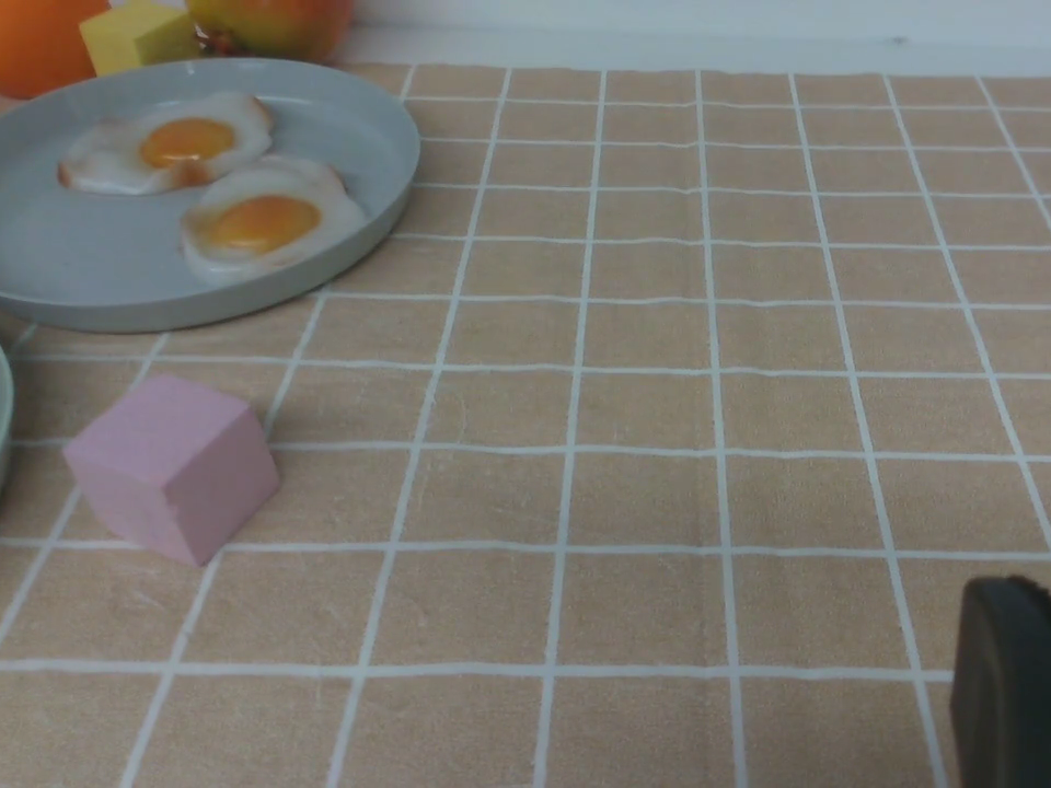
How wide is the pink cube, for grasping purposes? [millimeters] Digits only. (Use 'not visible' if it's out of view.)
52
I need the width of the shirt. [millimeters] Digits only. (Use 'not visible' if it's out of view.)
not visible
